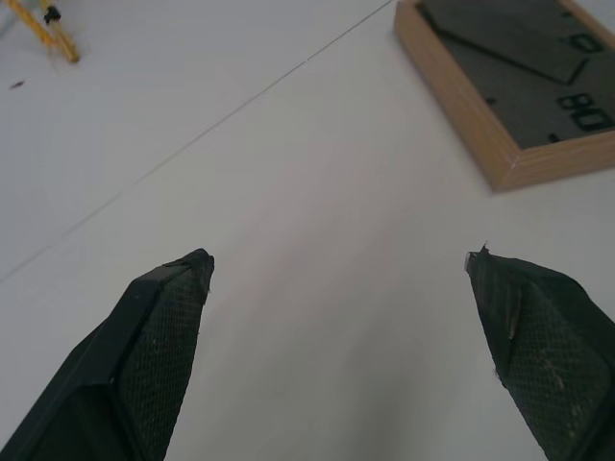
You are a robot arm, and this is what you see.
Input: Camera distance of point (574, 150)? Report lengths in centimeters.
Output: ~19.8 cm
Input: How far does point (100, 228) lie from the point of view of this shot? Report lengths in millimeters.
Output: ~212 mm
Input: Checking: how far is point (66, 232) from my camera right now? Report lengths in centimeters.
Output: ~21.2 cm
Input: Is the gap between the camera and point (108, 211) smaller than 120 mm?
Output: no
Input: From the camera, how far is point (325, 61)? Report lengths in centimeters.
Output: ~27.8 cm
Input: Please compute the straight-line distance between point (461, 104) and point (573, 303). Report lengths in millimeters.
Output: ~192 mm
